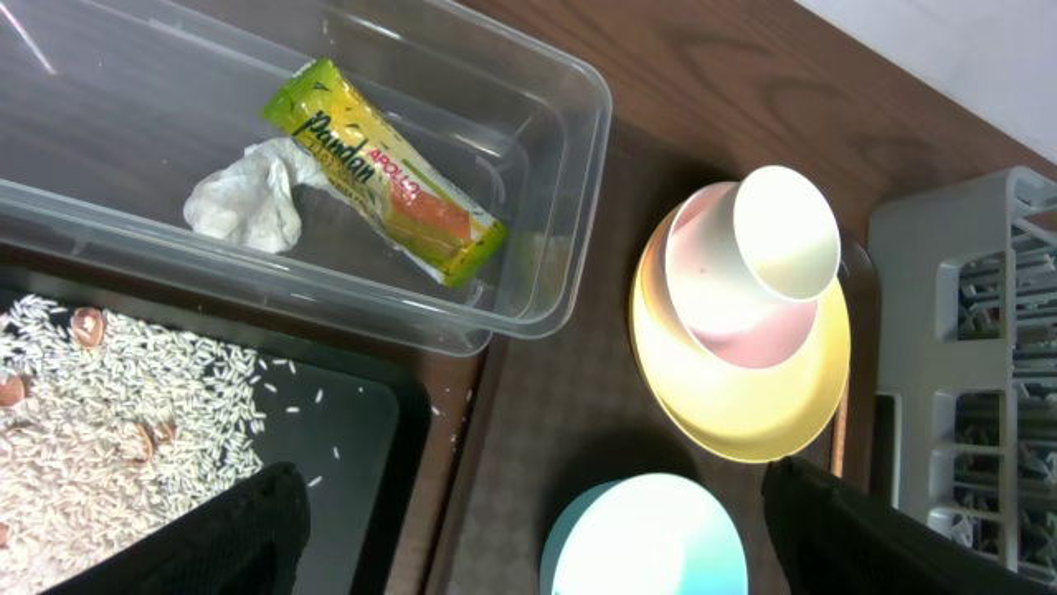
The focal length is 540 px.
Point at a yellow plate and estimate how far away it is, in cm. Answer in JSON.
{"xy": [753, 414], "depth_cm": 36.9}
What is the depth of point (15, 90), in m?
0.26
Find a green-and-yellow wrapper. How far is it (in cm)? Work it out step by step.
Location: (420, 212)
Edge pixels: (288, 83), (479, 265)
Apparent size = √((479 − 288)² + (265 − 83)²) = 264 px
True size ≈ 13.2 cm
Distance = focal length × true size / apparent size = 540 × 13.2 / 264 = 27.0 cm
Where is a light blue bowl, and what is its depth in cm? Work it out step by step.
Location: (644, 536)
Edge pixels: (550, 534), (737, 534)
Apparent size = 737 − 550 = 187 px
True size ≈ 11.0 cm
Distance = focal length × true size / apparent size = 540 × 11.0 / 187 = 31.8 cm
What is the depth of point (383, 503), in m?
0.28
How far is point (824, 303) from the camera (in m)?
0.40
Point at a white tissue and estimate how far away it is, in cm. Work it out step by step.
Location: (240, 209)
Edge pixels: (232, 165), (291, 246)
Apparent size = √((291 − 232)² + (246 − 165)²) = 100 px
True size ≈ 4.6 cm
Distance = focal length × true size / apparent size = 540 × 4.6 / 100 = 24.8 cm
